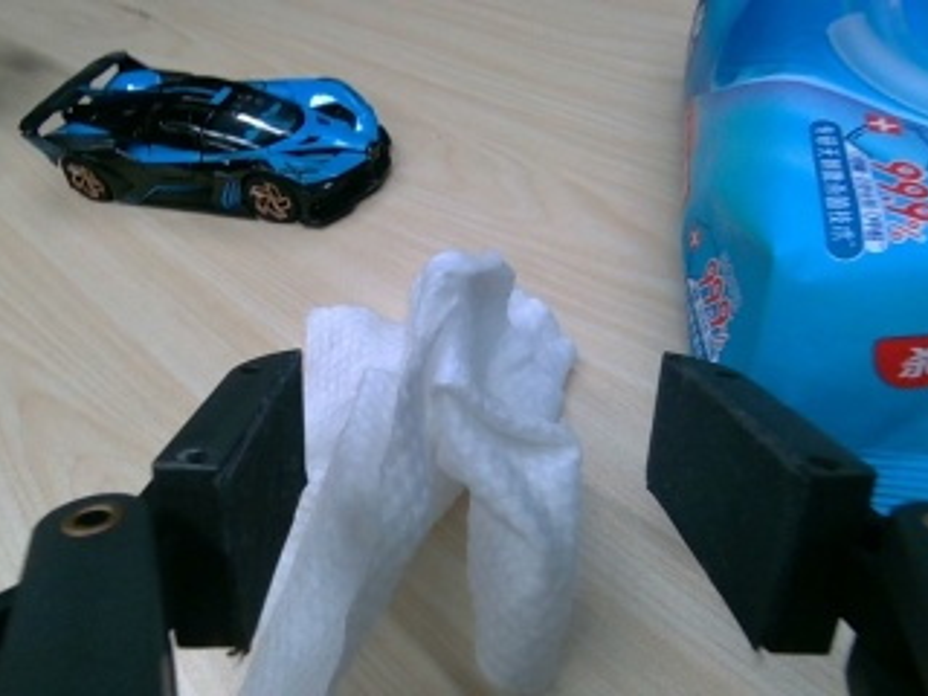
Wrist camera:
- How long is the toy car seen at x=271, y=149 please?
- 6.0 in
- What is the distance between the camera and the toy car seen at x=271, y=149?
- 9.4 in
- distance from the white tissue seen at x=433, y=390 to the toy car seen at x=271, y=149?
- 6.3 in
